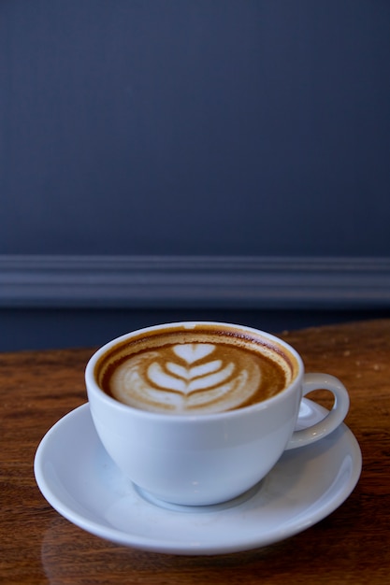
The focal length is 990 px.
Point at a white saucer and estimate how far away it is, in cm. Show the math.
Position in the image: (195, 528)
Edge pixels: (40, 489), (349, 494)
Size in the image = sqrt((349 - 40)**2 + (494 - 489)**2) = 309 px
True size ~ 14.6 cm
Distance = focal length * true size / size in the image = 990 * 14.6 / 309 = 46.8 cm
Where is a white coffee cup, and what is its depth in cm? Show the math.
Position in the image: (207, 435)
Edge pixels: (100, 439), (347, 411)
Size in the image = sqrt((347 - 100)**2 + (439 - 411)**2) = 249 px
True size ~ 11.4 cm
Distance = focal length * true size / size in the image = 990 * 11.4 / 249 = 45.3 cm
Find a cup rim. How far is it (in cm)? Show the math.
Position in the image: (195, 416)
Edge pixels: (86, 378), (303, 371)
Size in the image = sqrt((303 - 86)**2 + (378 - 371)**2) = 217 px
True size ~ 10.1 cm
Distance = focal length * true size / size in the image = 990 * 10.1 / 217 = 46.1 cm
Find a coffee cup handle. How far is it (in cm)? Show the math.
Position in the image: (330, 417)
Edge pixels: (308, 444), (335, 378)
Size in the image = sqrt((335 - 308)**2 + (444 - 378)**2) = 71 px
True size ~ 3.6 cm
Distance = focal length * true size / size in the image = 990 * 3.6 / 71 = 50.2 cm
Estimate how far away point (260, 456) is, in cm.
45.6
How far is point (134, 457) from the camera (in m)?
0.456
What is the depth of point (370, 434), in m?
0.561
